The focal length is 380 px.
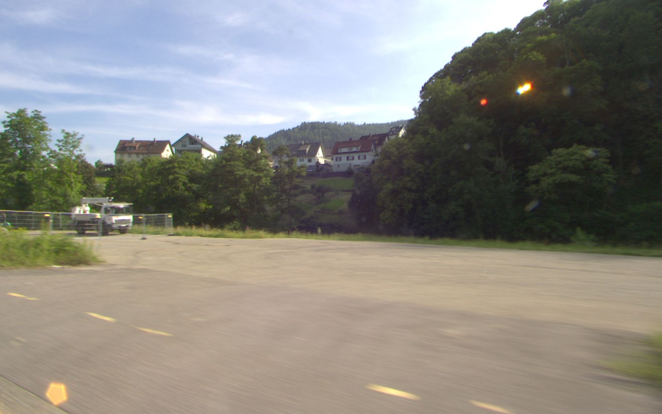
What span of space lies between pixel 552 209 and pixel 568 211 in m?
8.96

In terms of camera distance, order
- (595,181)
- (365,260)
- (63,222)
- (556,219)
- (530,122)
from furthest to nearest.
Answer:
(530,122)
(556,219)
(595,181)
(63,222)
(365,260)

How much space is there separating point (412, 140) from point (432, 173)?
36.9 ft

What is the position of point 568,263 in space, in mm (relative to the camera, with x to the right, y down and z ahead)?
(10520, 2408, 17017)

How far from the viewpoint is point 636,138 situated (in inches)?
2500

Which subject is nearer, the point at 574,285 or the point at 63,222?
the point at 574,285

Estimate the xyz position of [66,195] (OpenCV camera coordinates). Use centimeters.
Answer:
(-3287, -143, 4671)

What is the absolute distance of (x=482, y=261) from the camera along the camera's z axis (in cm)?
1812

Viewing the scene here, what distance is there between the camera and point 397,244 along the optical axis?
26.4m

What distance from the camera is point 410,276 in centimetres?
1183

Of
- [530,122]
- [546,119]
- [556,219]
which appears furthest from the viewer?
[530,122]

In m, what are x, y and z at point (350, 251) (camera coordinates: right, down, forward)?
(1.14, 2.51, 22.43)

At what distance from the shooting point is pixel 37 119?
165 feet

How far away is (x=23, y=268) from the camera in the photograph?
10561mm

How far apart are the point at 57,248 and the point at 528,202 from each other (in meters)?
70.5

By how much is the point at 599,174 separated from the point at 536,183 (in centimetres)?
920

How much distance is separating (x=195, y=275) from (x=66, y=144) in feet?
154

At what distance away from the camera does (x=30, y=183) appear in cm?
4863

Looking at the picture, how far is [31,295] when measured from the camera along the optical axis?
6.94 meters

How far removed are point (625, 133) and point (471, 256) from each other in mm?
61210

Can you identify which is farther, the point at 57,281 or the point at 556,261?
the point at 556,261

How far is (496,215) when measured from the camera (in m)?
61.0
